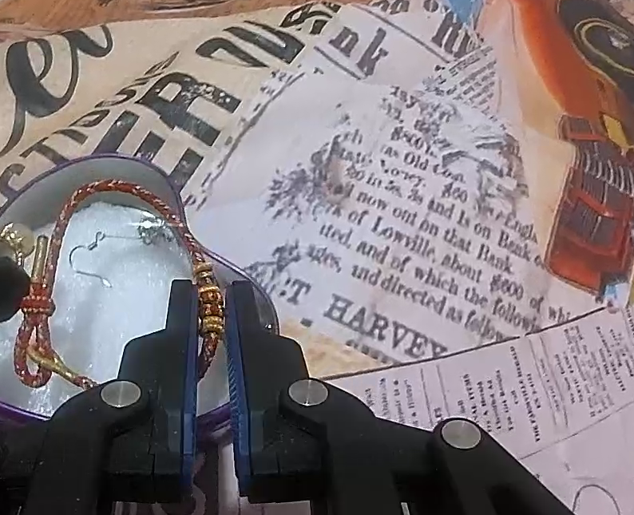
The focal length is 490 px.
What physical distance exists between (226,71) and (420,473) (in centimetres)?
19.6

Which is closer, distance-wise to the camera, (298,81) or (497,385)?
(497,385)

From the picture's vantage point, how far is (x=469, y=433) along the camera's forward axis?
78 mm

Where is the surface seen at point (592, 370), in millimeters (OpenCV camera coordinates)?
(117, 50, 180)

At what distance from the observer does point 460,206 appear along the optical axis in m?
0.21

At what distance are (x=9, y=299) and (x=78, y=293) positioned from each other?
38 millimetres

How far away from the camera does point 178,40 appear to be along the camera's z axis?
257mm

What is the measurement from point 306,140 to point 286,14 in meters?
0.14

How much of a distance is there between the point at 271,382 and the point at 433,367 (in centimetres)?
9.8

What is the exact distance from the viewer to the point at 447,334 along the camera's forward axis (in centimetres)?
18.0

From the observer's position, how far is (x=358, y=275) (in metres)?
0.19

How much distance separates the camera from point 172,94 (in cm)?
20.2

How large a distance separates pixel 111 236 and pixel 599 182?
244mm

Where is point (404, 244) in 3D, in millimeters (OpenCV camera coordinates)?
(35, -4, 196)

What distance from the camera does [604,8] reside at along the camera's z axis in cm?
44.7

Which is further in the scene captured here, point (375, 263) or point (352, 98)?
point (352, 98)

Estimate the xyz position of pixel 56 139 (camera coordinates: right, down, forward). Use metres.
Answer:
(-0.111, -0.049, 0.186)

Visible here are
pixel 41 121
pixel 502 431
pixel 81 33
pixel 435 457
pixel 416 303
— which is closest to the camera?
pixel 435 457

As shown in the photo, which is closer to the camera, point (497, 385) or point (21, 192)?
point (21, 192)

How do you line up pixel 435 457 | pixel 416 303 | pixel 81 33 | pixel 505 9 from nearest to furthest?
pixel 435 457
pixel 416 303
pixel 81 33
pixel 505 9

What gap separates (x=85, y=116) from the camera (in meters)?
0.20

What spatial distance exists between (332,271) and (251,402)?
10.6cm

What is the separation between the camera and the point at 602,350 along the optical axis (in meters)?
0.19
